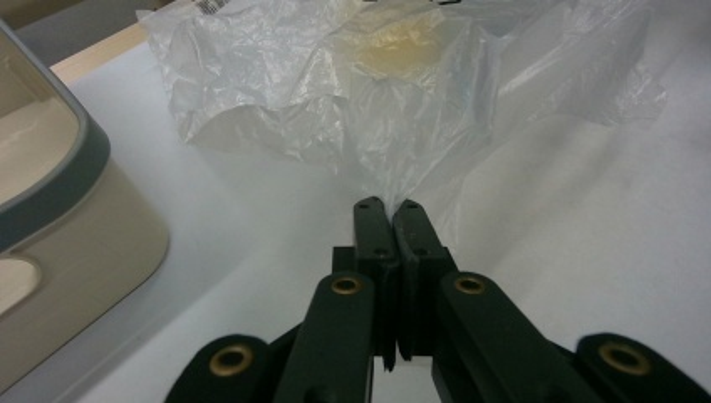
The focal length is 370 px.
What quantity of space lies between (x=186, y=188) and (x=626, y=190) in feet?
0.918

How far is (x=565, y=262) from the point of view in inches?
7.60

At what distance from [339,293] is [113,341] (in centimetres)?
18.5

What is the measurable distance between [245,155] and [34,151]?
175 mm

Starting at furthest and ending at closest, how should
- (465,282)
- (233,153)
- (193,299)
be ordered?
(233,153) > (193,299) > (465,282)

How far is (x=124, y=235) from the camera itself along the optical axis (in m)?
0.184

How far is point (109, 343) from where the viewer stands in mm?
193

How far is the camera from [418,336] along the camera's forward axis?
8.0 centimetres

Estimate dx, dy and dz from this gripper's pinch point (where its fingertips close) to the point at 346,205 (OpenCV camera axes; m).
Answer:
(-0.015, -0.005, 0.116)

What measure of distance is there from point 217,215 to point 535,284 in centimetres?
19.2

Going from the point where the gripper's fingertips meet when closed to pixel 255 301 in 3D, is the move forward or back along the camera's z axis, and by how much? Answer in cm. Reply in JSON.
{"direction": "forward", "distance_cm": 8.5}

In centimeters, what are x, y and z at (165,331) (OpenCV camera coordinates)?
(-10.2, 6.9, 19.3)

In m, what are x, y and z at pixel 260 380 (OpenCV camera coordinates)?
(-0.014, 0.026, 0.053)

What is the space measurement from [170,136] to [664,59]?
38.8 centimetres

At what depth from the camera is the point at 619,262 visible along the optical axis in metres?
0.190

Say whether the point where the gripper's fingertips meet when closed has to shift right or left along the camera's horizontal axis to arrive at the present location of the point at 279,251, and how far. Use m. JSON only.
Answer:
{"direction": "left", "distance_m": 0.055}

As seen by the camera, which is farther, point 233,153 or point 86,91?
point 86,91

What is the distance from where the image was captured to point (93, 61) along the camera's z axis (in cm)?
39.5

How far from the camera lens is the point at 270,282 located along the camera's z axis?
0.204m

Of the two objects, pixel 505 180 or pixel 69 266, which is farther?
pixel 505 180

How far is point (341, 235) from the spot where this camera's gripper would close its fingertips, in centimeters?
10.6

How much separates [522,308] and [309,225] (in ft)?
0.412

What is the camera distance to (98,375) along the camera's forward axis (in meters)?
0.184

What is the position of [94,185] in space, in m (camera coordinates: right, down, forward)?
(-0.112, -0.007, 0.156)

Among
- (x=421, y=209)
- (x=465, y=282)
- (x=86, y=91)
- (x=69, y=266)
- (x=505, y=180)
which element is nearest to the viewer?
(x=465, y=282)

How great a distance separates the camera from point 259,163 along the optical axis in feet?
0.844
